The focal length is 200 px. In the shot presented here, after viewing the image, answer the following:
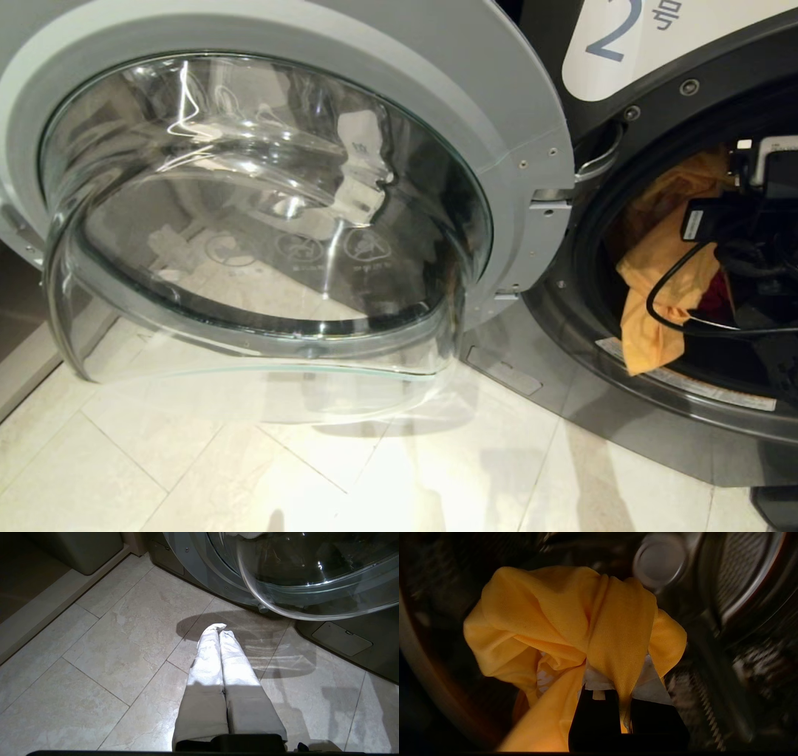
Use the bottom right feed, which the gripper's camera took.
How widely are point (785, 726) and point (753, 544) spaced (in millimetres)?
361

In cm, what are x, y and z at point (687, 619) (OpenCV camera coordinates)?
(23.1, -6.4, 52.3)

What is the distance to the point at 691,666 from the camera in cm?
49.4

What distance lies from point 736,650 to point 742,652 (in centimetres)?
1.3

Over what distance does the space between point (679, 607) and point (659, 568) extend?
118 millimetres

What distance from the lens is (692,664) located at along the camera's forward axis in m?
0.493

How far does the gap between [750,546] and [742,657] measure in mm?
238

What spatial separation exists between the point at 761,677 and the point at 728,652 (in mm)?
82

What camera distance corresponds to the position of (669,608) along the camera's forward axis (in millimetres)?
523

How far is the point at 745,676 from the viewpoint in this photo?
0.411 m

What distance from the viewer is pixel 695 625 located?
0.515 m

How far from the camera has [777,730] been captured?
1.126ft

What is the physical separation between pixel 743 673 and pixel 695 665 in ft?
0.325

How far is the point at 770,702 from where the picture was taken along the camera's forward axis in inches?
14.49

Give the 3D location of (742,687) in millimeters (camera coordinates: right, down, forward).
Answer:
(282, 85, 392)

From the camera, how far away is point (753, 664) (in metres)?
0.415

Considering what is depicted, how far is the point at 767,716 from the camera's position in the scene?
1.174ft

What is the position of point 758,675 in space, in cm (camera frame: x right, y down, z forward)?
(32.2, 6.2, 39.9)
